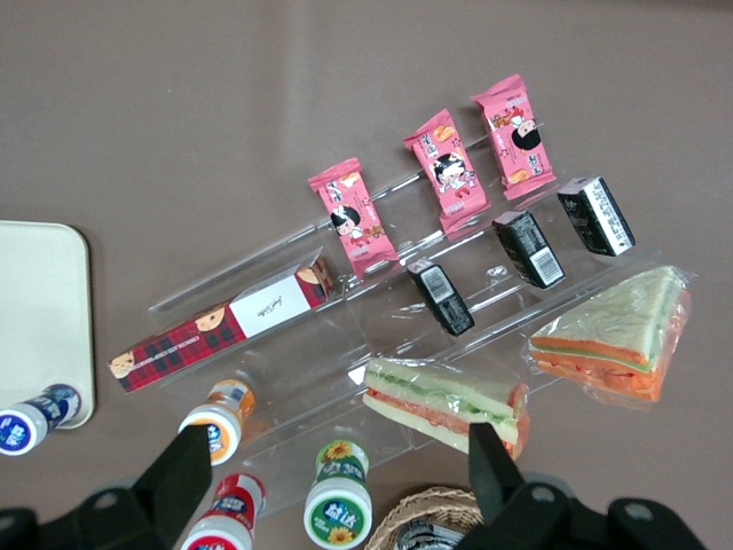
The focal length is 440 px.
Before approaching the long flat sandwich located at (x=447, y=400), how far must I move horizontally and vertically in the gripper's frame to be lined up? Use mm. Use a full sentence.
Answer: To line the gripper up with the long flat sandwich located at (x=447, y=400) in its own frame, it should move 69 mm to the right and 70 mm down.
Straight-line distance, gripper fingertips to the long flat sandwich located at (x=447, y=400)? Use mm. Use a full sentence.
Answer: Measured from the fingertips, the long flat sandwich located at (x=447, y=400) is 212 mm away.
